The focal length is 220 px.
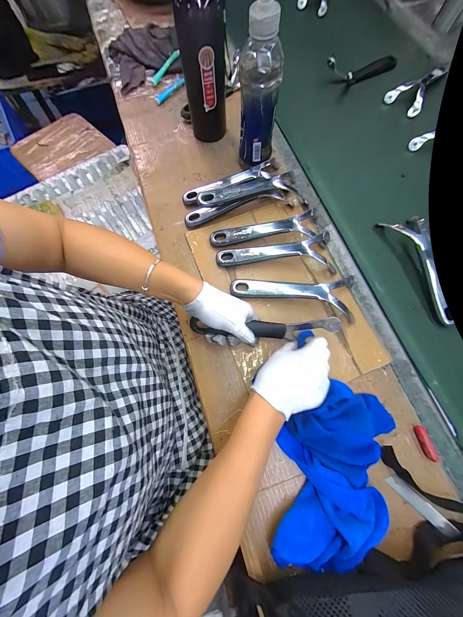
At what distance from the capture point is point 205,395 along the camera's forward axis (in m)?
0.36

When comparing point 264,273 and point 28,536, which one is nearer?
point 28,536

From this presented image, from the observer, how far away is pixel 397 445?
336mm

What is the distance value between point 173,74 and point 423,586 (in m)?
1.05

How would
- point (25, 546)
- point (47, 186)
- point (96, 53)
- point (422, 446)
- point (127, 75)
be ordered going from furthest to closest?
point (96, 53) → point (47, 186) → point (127, 75) → point (422, 446) → point (25, 546)

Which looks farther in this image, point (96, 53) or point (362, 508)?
point (96, 53)

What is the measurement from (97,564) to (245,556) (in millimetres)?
242

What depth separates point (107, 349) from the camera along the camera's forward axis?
0.687 feet

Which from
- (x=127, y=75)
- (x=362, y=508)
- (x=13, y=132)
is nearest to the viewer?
(x=362, y=508)

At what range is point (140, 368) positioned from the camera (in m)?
0.25

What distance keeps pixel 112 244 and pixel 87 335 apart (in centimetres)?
15.3

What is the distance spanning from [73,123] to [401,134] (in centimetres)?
107.3

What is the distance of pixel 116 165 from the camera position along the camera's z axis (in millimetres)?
696

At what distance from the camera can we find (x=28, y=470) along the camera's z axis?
0.441ft

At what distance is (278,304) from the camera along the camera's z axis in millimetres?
401

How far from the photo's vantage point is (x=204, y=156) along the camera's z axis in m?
0.50

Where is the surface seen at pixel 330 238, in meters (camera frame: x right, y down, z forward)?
(0.198, -0.139, 0.439)

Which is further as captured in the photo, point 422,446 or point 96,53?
point 96,53

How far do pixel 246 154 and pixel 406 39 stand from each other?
2.229ft

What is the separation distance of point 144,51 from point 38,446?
2.887ft

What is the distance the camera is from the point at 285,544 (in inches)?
11.02

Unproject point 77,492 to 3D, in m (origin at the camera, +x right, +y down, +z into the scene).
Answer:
(-0.100, 0.120, 0.143)

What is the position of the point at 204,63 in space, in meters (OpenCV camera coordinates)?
(-0.047, -0.425, 0.379)
